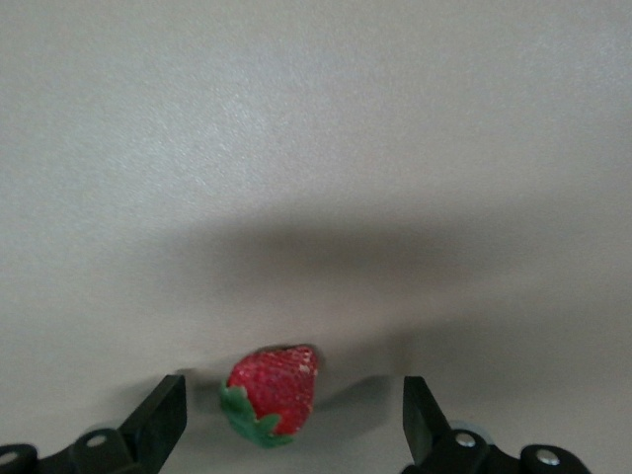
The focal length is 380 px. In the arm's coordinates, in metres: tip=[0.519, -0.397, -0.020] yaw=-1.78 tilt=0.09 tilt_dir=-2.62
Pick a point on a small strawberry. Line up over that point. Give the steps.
Small strawberry: at (267, 394)
Spot straight below the gripper: (295, 386)
Offset right in the image ≈ -0.009 m
Offset up in the image ≈ 0.013 m (measured parallel to the ground, though from here the point appears below the landing spot)
Image right, in the arm's axes = (cos(yaw), sin(yaw)) = (cos(-1.78), sin(-1.78)) = (-0.208, -0.978)
Image up, in the arm's axes = (-sin(yaw), cos(yaw)) = (0.978, -0.208)
Move = offset right × image right + offset up × image up = -0.009 × (-0.208, -0.978) + 0.013 × (0.978, -0.208) = (0.015, 0.006) m
Goal = tip + move = (0.519, -0.397) + (0.015, 0.006) = (0.534, -0.391) m
Length of the move = √(0.015² + 0.006²) = 0.016 m
Already lined up (within 0.02 m)? 0.016 < 0.02, so yes
